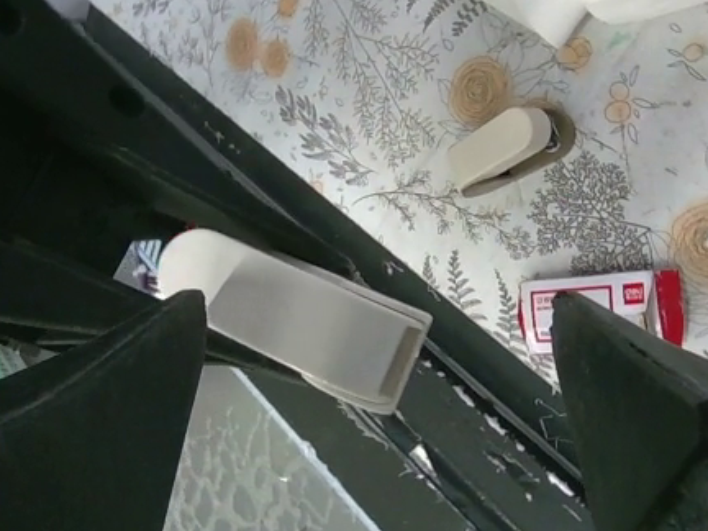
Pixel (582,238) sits 32.3 centimeters from the camera.
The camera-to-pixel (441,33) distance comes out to 36.7 centimeters.
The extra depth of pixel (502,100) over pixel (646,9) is 6.8 centimeters.
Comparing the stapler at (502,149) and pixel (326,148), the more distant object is pixel (326,148).
